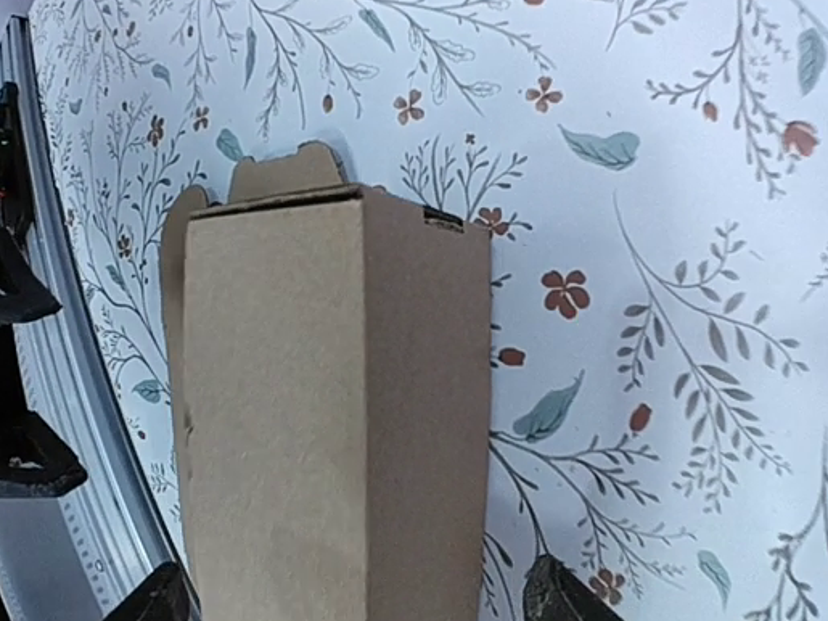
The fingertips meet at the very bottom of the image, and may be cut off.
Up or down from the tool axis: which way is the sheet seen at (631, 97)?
Up.

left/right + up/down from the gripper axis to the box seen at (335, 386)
Left 0.004 metres; up 0.026 metres.

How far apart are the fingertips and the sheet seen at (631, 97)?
About 0.163 metres.

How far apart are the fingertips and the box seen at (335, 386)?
About 0.041 metres.

